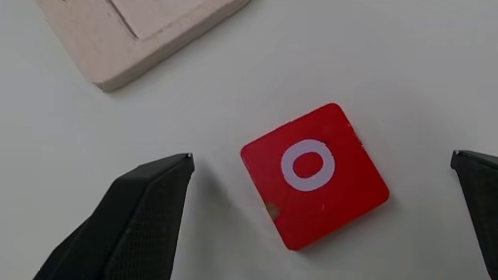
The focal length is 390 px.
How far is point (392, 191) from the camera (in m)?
0.108
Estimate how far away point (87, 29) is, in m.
0.125
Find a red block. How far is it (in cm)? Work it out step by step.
Position in the image: (317, 180)
Edge pixels: (287, 123), (341, 226)
Apparent span = √((341 - 287)² + (226 - 123)²) = 116 px
Real span ≈ 3.0 cm
Depth = focal length × real span / apparent span = 390 × 3.0 / 116 = 10.1 cm
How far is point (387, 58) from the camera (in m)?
0.122
